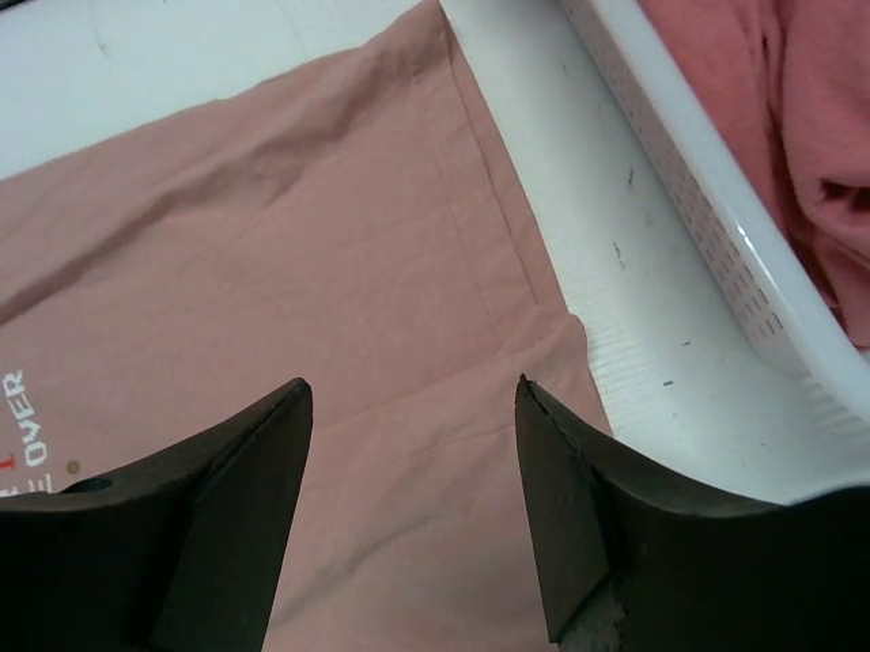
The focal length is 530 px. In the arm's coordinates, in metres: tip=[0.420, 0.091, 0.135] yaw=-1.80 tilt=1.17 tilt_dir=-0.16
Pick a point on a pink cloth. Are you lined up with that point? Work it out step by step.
Pink cloth: pixel (778, 68)
Going straight down, the gripper lands at: (463, 433)
Error right in the picture ≈ 0.121 m
Error up in the picture ≈ 0.112 m
Picture right, in the arm's axes = (cos(yaw), sin(yaw)) = (cos(-1.80), sin(-1.80)) = (-0.227, -0.974)
Picture up, in the arm's axes = (-sin(yaw), cos(yaw)) = (0.974, -0.227)
Move = error right × picture right + error up × picture up = 0.121 × (-0.227, -0.974) + 0.112 × (0.974, -0.227) = (0.082, -0.143) m
Target = tip + move = (0.420, 0.091) + (0.082, -0.143) = (0.502, -0.052) m
Distance to move = √(0.082² + (-0.143)²) = 0.165 m
Lined up (within 0.02 m)? 0.165 ≥ 0.02, so no
